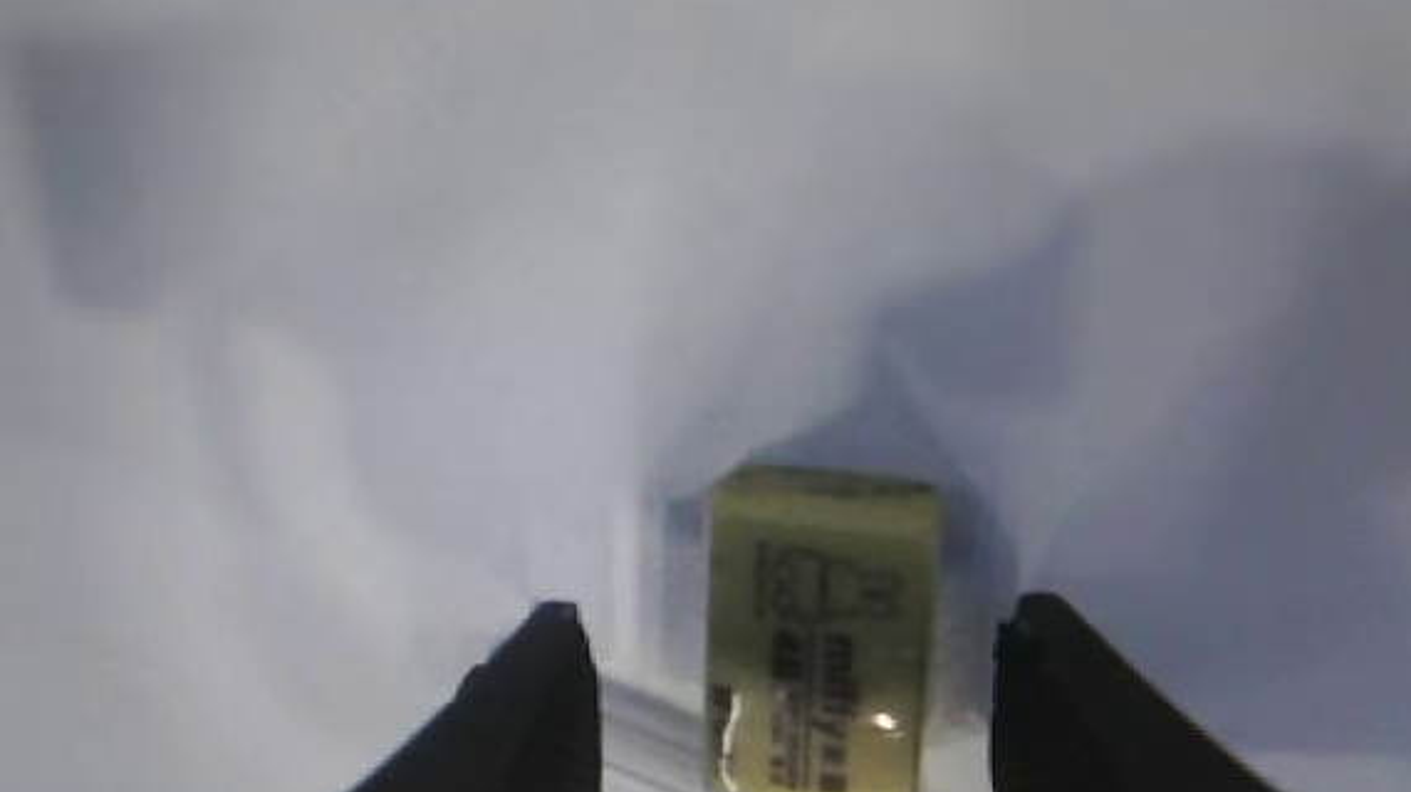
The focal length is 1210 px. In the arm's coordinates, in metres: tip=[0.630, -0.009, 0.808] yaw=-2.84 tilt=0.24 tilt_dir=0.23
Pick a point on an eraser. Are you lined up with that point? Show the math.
Eraser: pixel (823, 647)
Spot straight below the gripper: (786, 632)
Offset right in the image: about 0.004 m
Offset up in the image: about 0.002 m
Image right, in the arm's axes = (cos(yaw), sin(yaw)) = (cos(-2.84), sin(-2.84)) = (-0.955, -0.297)
Image up, in the arm's axes = (-sin(yaw), cos(yaw)) = (0.297, -0.955)
Move = offset right * image right + offset up * image up = 0.004 * (-0.955, -0.297) + 0.002 * (0.297, -0.955) = (-0.003, -0.003) m
Goal = tip + move = (0.630, -0.009) + (-0.003, -0.003) = (0.627, -0.012) m
Distance to move = sqrt((-0.003)^2 + (-0.003)^2) = 0.004 m
Lined up (within 0.02 m)? 0.004 < 0.02, so yes
